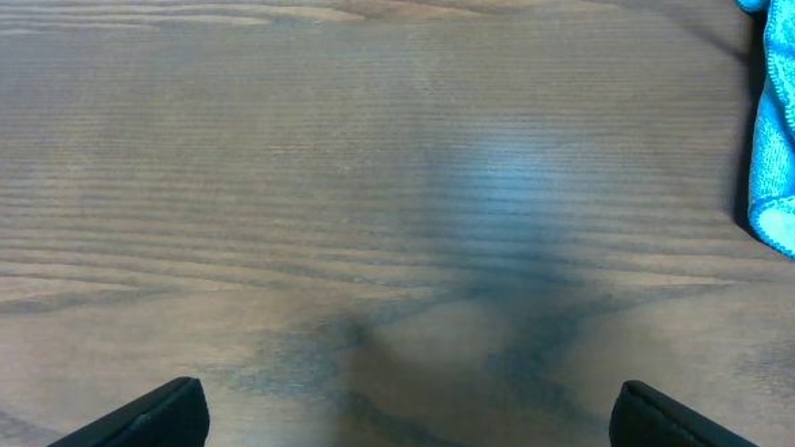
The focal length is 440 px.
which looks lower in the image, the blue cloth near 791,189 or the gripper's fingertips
the gripper's fingertips
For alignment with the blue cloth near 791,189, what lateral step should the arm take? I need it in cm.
right by 17.8 cm
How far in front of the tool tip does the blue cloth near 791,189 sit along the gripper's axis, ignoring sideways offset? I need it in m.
0.120 m
